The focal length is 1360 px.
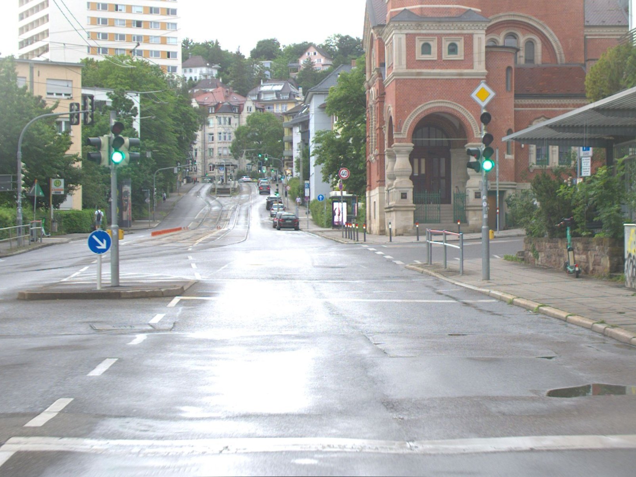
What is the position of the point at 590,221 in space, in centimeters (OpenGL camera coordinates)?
(602, 37, -3013)

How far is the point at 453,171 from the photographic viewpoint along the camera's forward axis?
234ft

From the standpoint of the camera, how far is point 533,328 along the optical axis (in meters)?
17.7

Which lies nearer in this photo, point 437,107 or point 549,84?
point 437,107

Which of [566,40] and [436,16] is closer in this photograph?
[436,16]

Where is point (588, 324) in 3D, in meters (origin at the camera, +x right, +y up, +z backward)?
(3.61, -1.14, -18.23)

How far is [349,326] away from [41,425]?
28.4 feet

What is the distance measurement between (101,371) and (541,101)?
6068 centimetres

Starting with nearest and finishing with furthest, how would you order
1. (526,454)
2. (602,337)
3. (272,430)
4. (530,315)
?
(526,454), (272,430), (602,337), (530,315)

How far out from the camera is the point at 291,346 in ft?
49.1

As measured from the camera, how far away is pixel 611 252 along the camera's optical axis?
28.2m

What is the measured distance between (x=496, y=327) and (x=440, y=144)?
177ft

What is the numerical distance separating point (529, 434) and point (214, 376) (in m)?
3.96

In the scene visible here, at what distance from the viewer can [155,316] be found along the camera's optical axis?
1961 centimetres

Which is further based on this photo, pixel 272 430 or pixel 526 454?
pixel 272 430

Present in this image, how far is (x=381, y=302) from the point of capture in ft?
74.3

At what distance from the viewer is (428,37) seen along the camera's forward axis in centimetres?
6687

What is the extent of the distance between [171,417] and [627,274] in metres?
18.4

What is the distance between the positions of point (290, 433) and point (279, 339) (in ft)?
21.4

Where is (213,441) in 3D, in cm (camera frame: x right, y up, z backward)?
(-68, -130, -880)

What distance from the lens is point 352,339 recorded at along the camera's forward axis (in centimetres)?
1591

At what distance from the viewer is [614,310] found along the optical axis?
19.1 meters

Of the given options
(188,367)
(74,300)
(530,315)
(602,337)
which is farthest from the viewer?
(74,300)
